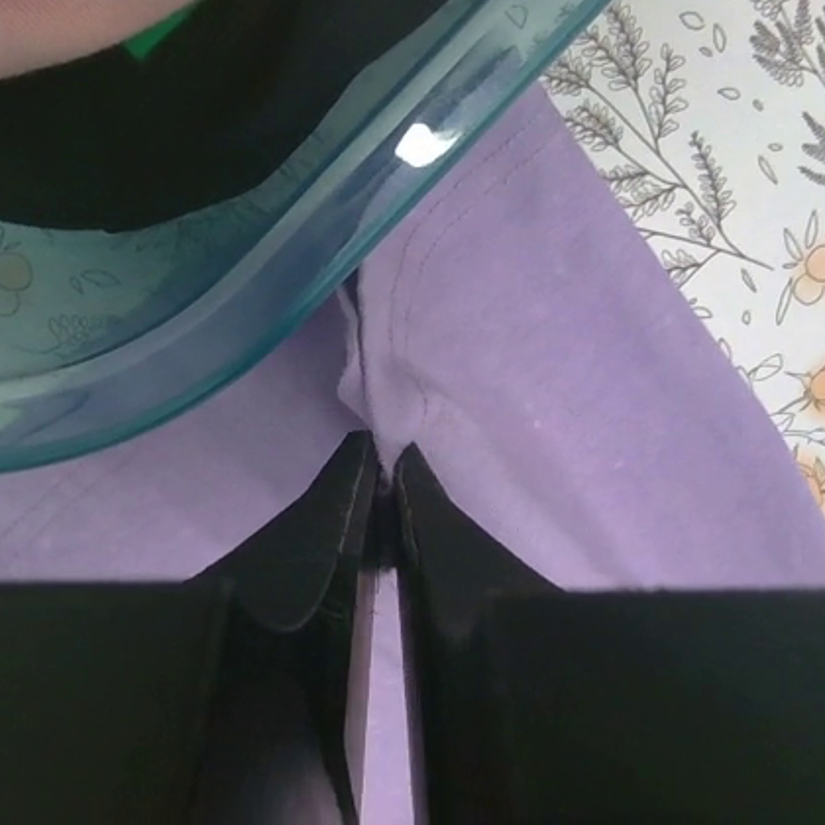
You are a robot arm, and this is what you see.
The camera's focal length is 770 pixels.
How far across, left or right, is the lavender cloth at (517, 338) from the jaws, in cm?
Right: 3.6 cm
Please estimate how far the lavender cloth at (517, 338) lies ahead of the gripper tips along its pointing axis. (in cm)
5.5 cm
